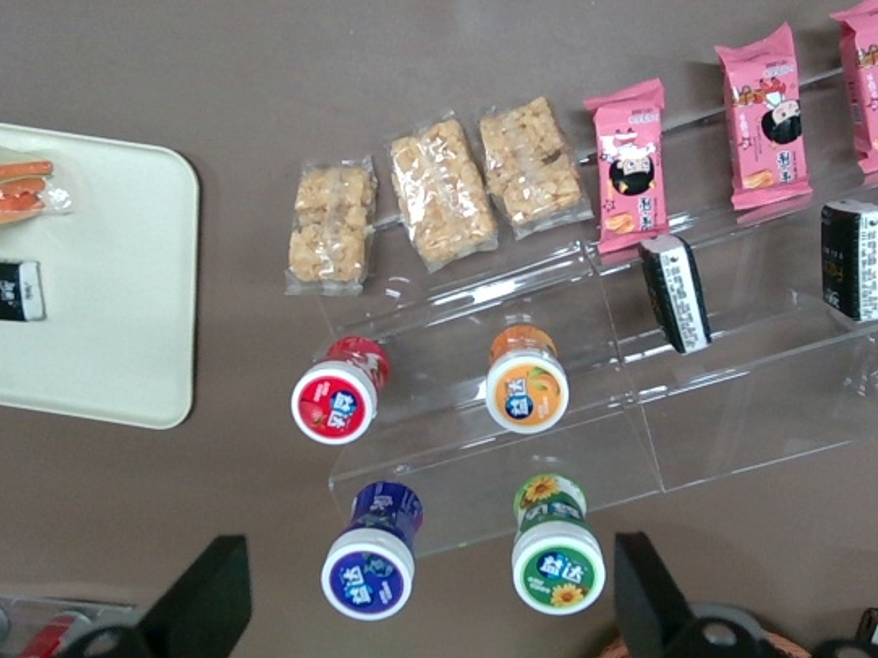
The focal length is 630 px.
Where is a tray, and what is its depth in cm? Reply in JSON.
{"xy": [107, 357], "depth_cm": 59.3}
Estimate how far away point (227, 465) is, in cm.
61.8
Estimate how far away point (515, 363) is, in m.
0.40
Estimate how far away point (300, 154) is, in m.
0.54
